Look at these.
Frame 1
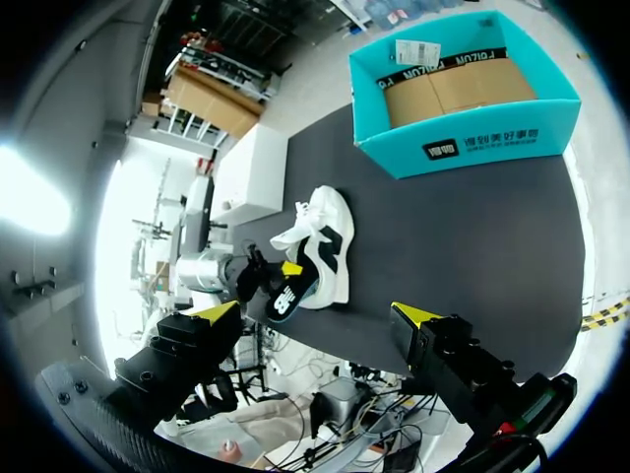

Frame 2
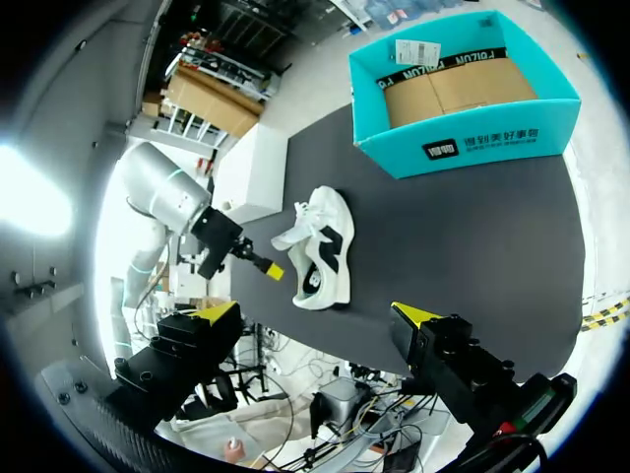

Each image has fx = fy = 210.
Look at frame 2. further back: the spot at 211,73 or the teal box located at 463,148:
The spot at 211,73
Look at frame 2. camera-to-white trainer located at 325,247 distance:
43.7 cm
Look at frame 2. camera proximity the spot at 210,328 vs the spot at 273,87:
The spot at 210,328
